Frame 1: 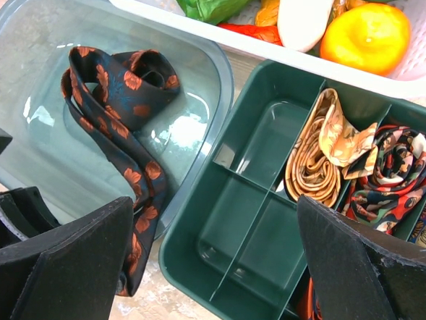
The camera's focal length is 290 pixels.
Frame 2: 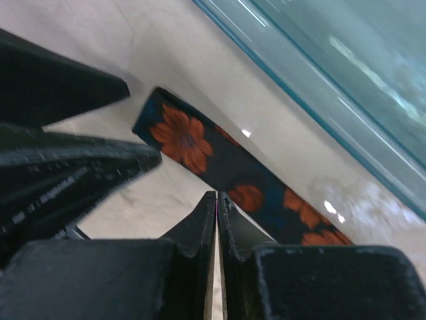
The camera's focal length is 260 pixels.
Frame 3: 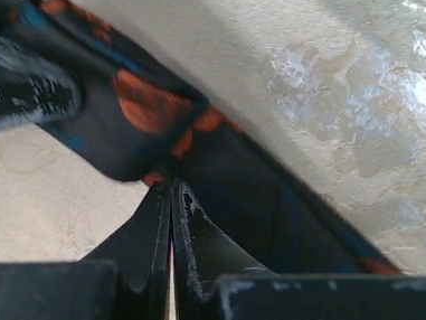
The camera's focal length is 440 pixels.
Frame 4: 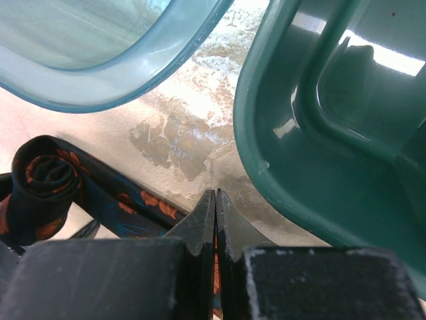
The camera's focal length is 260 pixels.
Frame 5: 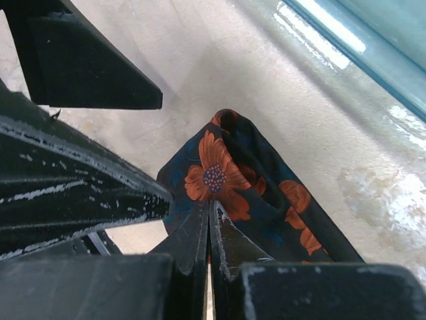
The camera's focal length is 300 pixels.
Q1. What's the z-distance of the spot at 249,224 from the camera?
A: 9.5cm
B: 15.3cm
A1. B: 15.3cm

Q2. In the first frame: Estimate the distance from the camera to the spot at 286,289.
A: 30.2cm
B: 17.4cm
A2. A: 30.2cm

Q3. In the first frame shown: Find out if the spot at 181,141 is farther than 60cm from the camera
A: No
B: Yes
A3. A: No

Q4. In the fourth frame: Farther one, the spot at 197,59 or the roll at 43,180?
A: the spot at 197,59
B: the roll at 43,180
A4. B: the roll at 43,180

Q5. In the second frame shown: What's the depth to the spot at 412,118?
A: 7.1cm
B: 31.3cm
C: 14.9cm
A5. C: 14.9cm

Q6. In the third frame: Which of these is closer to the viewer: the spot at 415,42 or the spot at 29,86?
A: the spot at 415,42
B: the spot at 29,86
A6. B: the spot at 29,86

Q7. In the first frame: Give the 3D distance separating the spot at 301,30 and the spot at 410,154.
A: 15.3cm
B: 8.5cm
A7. A: 15.3cm

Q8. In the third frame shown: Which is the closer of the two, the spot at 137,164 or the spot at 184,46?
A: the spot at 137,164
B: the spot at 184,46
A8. A: the spot at 137,164

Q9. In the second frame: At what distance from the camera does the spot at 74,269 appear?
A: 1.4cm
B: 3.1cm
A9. B: 3.1cm

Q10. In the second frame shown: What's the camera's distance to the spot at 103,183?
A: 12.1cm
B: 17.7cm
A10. A: 12.1cm

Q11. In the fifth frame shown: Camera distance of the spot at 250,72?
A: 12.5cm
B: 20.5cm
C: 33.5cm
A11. B: 20.5cm

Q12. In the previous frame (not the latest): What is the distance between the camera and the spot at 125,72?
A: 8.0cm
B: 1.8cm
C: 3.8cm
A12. A: 8.0cm

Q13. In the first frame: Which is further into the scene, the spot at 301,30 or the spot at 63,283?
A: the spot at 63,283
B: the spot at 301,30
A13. B: the spot at 301,30

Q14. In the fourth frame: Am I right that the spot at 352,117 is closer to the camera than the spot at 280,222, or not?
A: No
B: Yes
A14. B: Yes

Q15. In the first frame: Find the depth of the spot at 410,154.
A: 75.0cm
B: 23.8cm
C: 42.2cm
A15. B: 23.8cm

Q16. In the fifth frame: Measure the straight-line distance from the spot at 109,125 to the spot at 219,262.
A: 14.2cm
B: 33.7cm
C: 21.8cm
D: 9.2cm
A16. C: 21.8cm

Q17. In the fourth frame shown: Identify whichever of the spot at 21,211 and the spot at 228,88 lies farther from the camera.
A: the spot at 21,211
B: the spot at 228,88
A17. A: the spot at 21,211

